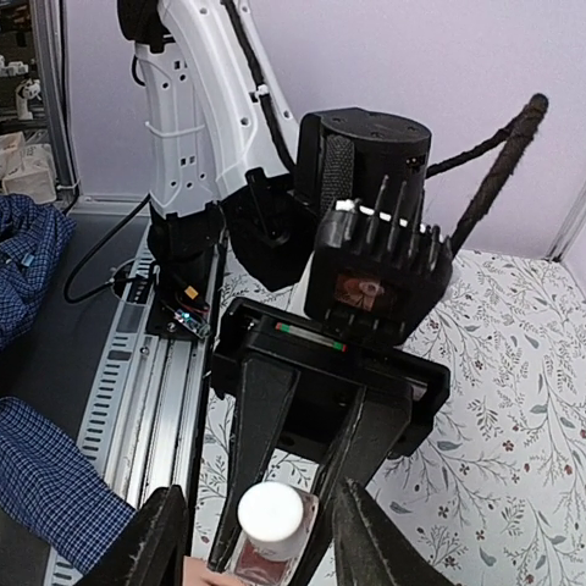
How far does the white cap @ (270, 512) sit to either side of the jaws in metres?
0.003 metres right
